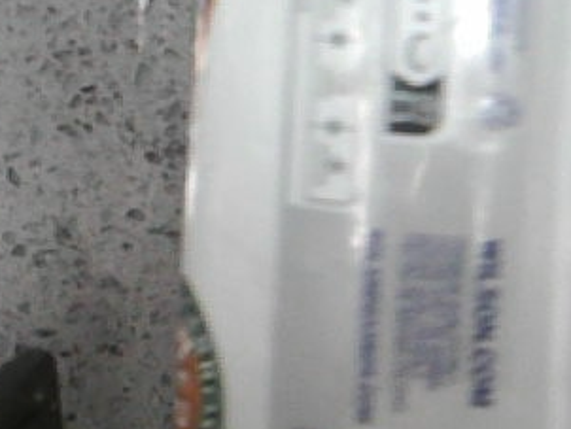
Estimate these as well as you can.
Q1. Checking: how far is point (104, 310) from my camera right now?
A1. That's 164 mm.

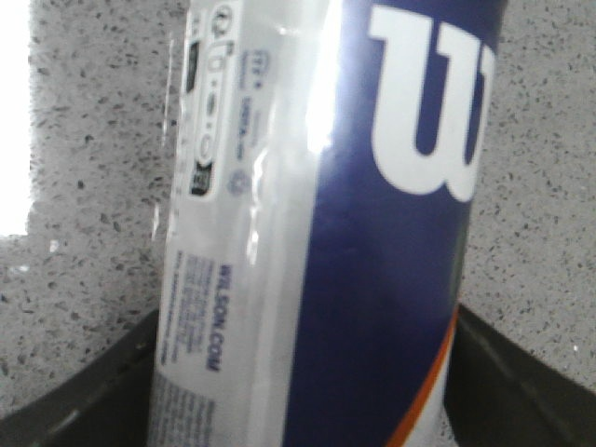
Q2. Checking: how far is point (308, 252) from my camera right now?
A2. That's 69 mm.

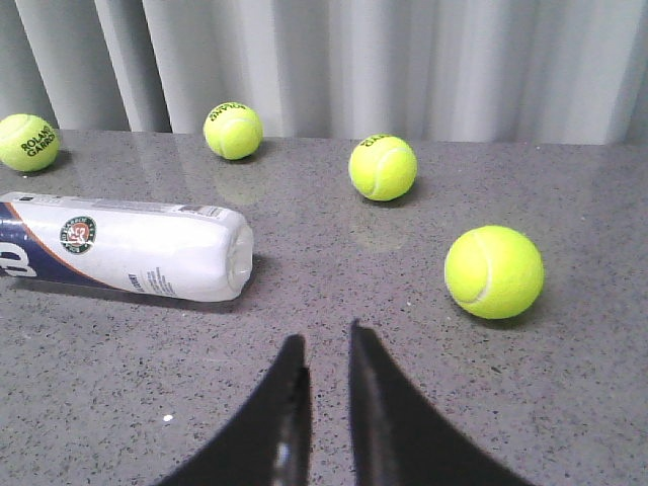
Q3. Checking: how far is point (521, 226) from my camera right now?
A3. That's 468 mm.

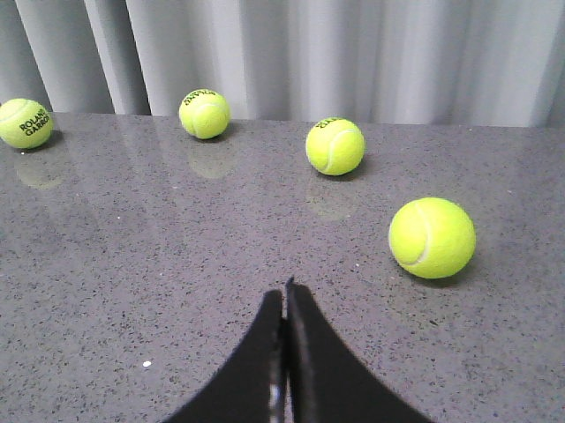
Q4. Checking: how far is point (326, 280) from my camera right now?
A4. That's 373 mm.

